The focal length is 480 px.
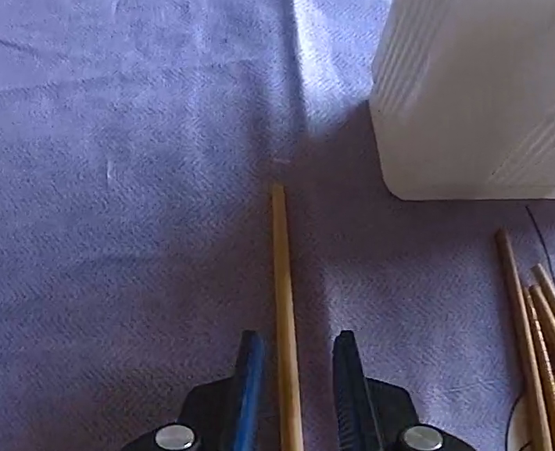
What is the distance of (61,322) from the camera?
0.448 feet

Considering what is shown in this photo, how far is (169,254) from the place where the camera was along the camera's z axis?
14.8 cm

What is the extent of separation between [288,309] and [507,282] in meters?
0.077

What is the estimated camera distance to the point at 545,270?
156 mm

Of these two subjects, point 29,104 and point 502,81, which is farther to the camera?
point 29,104

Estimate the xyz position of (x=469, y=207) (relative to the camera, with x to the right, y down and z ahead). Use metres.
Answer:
(0.069, -0.007, 0.163)

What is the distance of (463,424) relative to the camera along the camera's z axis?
134 mm

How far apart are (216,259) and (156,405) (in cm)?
4.8

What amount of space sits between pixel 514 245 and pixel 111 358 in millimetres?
141

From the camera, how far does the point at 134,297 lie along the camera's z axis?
0.142 m

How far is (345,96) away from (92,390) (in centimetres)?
13.5

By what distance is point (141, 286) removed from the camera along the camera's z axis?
143 mm

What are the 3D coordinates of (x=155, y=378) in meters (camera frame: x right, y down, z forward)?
(-0.036, 0.045, 0.133)

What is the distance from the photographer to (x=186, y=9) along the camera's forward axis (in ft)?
0.623

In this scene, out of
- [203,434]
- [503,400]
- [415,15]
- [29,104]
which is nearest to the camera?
[203,434]

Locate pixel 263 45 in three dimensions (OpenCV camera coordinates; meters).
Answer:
(-0.006, -0.072, 0.183)

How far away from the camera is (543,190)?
156mm

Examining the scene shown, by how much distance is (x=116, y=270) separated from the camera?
145 millimetres

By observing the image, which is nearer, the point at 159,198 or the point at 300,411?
the point at 300,411

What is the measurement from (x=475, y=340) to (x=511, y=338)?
15 millimetres

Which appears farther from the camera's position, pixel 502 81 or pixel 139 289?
pixel 139 289

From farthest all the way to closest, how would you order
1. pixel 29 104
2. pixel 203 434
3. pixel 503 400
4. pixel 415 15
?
1. pixel 29 104
2. pixel 503 400
3. pixel 415 15
4. pixel 203 434

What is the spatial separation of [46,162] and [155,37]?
68 mm
